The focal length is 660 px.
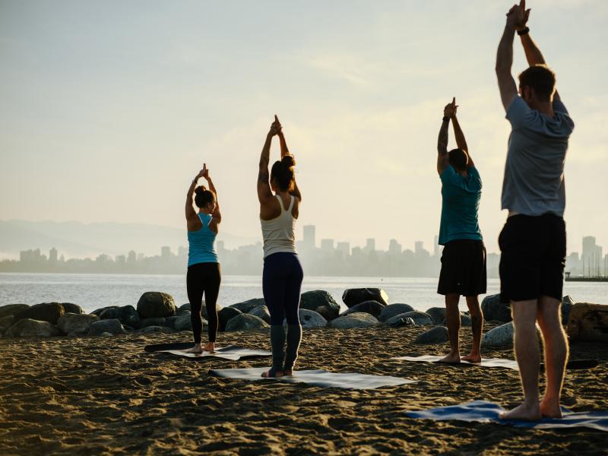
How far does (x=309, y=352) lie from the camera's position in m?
8.53

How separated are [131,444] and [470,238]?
409cm

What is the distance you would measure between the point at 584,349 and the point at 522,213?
5.04m

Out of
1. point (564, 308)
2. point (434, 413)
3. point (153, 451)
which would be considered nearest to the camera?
point (153, 451)

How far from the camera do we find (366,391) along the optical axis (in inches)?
213

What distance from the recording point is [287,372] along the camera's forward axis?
6211 millimetres

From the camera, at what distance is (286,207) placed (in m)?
6.05

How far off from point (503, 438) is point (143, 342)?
7.64m

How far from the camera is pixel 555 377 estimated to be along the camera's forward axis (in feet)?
13.4

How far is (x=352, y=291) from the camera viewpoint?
61.0 ft

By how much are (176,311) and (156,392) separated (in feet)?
38.2

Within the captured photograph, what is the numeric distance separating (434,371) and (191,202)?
3.49 meters

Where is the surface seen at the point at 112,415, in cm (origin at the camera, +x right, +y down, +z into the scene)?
(-140, 137, 480)

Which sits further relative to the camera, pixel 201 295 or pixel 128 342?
pixel 128 342

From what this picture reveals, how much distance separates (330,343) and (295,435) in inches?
223

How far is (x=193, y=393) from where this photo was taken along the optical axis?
545 centimetres

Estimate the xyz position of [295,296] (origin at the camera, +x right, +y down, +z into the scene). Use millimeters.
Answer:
(-81, 637, 6078)

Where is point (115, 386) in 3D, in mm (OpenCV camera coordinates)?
(-1719, 1442, 5969)

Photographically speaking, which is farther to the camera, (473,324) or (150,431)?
(473,324)

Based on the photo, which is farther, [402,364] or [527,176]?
[402,364]

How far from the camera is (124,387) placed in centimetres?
591

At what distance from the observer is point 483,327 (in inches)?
484

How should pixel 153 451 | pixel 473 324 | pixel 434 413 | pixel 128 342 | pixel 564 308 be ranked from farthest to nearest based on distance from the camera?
pixel 564 308 > pixel 128 342 > pixel 473 324 > pixel 434 413 > pixel 153 451
